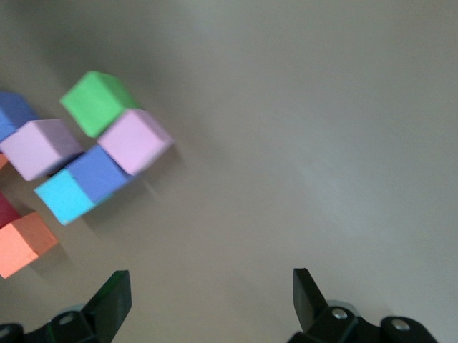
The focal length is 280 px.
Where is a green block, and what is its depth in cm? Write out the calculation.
Position in the image: (99, 98)
Edge pixels: (80, 79), (113, 121)
Apparent size = sqrt((113 - 80)**2 + (121 - 79)**2) = 53 px
Actual size ~ 6.4 cm
Distance = focal length * actual size / apparent size = 280 * 6.4 / 53 = 33.8 cm
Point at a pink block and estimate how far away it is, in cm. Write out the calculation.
Position in the image: (136, 141)
Edge pixels: (115, 161), (155, 121)
Apparent size = sqrt((155 - 115)**2 + (161 - 121)**2) = 57 px
Actual size ~ 7.7 cm
Distance = focal length * actual size / apparent size = 280 * 7.7 / 57 = 37.8 cm
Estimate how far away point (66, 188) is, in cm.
36.1
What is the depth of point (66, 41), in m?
0.390
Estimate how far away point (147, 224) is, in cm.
43.9
